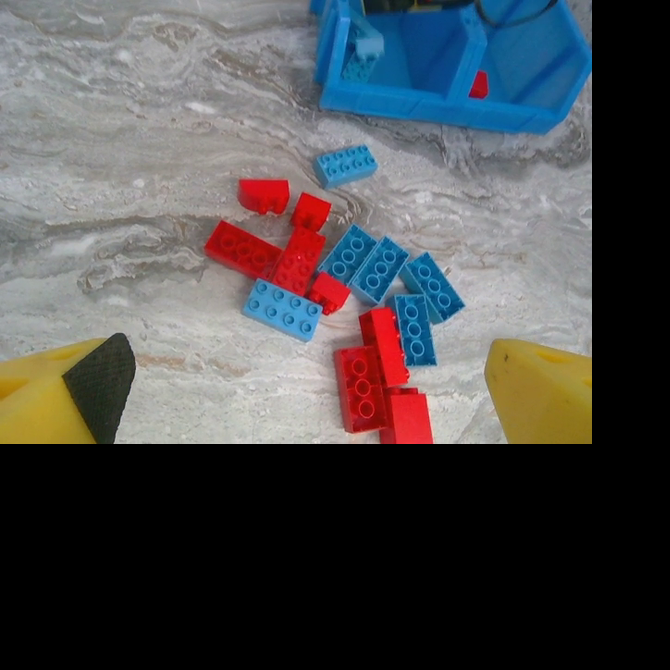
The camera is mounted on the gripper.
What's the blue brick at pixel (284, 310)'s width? roughly 1.3 in
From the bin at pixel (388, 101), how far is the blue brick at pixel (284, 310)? roughly 10.2 in
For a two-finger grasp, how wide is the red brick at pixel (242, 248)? roughly 1.4 in
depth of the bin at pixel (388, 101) roughly 16.0 in
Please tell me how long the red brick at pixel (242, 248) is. roughly 2.5 in
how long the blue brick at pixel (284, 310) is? roughly 2.5 in
